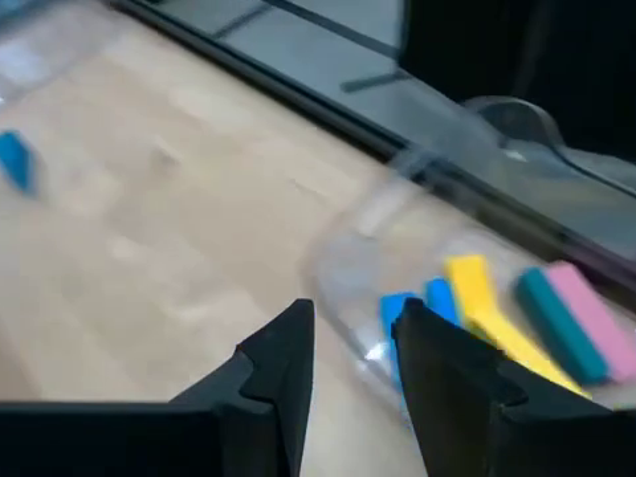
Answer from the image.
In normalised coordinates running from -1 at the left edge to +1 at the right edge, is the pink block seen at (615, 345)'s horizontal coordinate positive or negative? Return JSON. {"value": "positive"}
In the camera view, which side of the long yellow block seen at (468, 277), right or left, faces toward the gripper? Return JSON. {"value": "left"}
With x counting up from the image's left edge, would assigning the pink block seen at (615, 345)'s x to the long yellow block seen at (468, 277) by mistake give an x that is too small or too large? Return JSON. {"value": "too large"}
